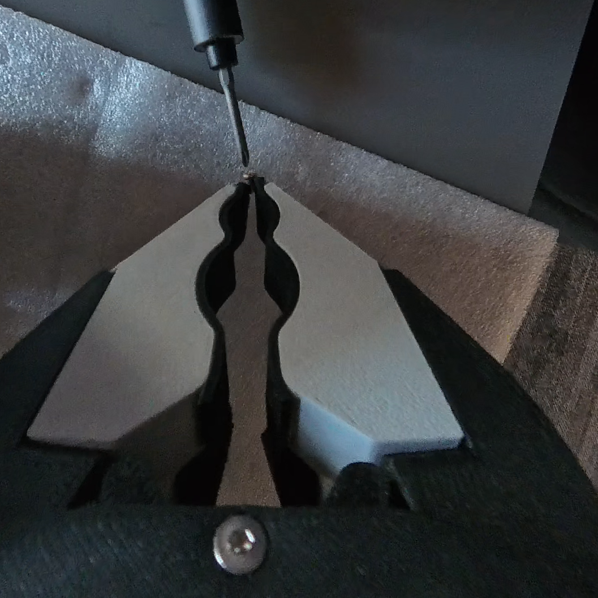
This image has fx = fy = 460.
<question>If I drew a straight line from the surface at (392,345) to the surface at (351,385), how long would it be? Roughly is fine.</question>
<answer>about 0.01m</answer>
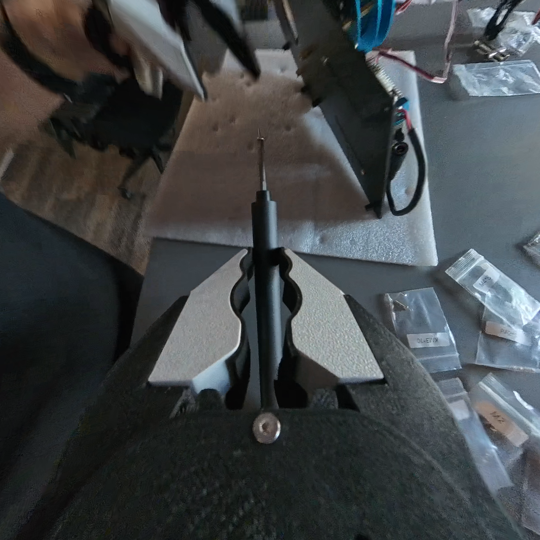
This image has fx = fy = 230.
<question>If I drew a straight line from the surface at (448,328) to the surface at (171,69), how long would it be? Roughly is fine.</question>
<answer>about 0.26m</answer>
